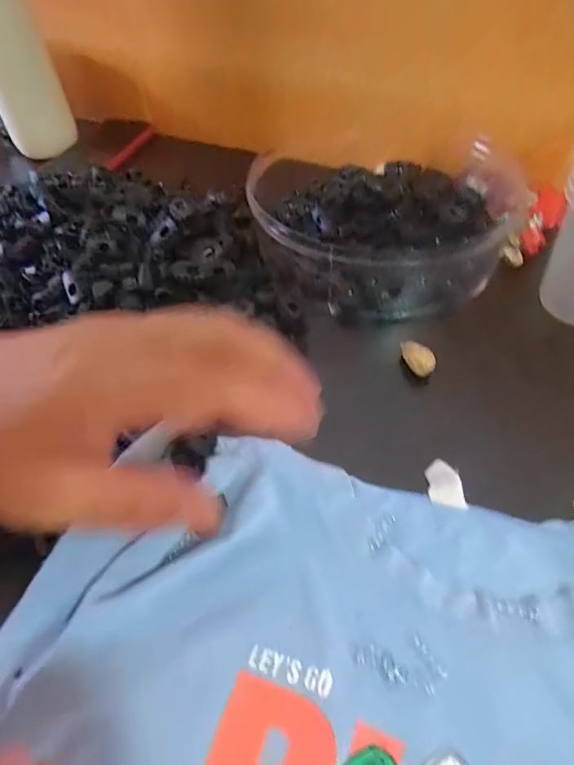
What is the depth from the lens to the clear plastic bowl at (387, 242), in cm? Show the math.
Edge pixels: (254, 221), (530, 203)
True size across the line of sight ≈ 22.7 cm
Size in the image = √((530 − 254)² + (221 − 203)²) = 277 px
Focal length ≈ 460 px
Distance = focal length × true size / size in the image = 460 × 22.7 / 277 = 37.7 cm
